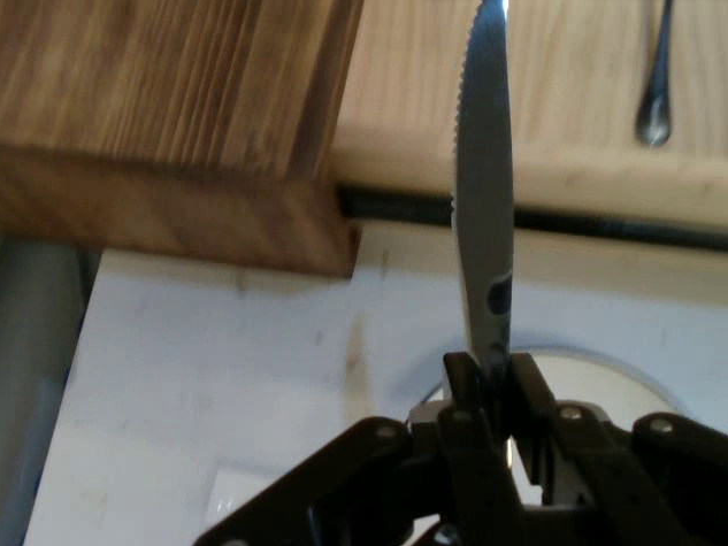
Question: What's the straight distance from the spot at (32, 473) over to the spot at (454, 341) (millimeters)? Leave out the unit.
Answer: 276

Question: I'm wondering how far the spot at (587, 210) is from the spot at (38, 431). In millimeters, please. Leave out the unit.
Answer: 361

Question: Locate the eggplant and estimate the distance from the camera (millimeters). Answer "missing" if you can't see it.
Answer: missing

